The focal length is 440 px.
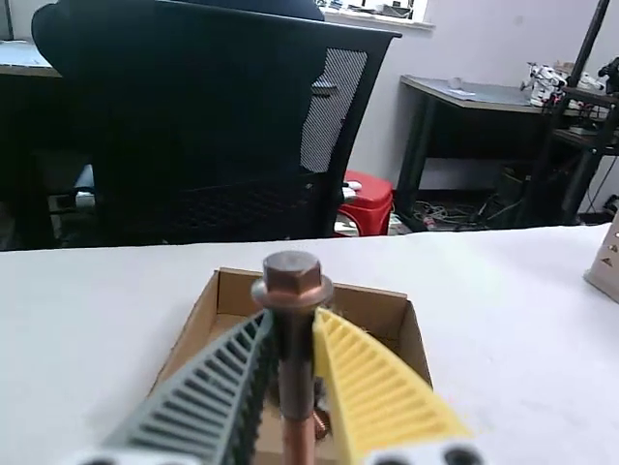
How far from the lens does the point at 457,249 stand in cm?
60.1

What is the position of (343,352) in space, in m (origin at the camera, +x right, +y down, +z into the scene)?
(0.008, 0.028, 0.105)

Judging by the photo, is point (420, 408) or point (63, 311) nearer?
point (420, 408)

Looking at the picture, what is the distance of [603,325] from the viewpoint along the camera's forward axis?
1.551 feet

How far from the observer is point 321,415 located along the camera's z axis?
0.290m

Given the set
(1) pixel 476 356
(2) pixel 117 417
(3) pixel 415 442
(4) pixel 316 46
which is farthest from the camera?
(4) pixel 316 46

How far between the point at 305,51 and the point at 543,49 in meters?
2.003

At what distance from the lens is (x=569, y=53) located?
85.14 inches

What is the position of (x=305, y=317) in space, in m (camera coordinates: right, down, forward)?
(-0.001, 0.023, 0.118)

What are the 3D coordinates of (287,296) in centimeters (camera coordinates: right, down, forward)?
(-0.6, 1.7, 11.8)

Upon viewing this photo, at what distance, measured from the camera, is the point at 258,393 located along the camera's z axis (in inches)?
3.90

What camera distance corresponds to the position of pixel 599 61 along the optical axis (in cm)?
211.5

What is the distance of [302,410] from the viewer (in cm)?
13.1

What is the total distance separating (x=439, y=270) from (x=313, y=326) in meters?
0.444

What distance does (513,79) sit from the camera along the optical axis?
2.154m

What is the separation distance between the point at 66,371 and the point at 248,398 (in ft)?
0.884

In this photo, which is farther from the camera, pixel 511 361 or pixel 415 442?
pixel 511 361

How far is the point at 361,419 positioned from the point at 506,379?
1.092ft

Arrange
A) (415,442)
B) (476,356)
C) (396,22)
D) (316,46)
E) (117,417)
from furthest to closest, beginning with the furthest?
(396,22), (316,46), (476,356), (117,417), (415,442)

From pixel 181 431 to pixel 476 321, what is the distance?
410 mm

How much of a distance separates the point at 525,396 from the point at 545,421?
25 millimetres

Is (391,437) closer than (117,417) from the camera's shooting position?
Yes

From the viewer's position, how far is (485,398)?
13.53 inches
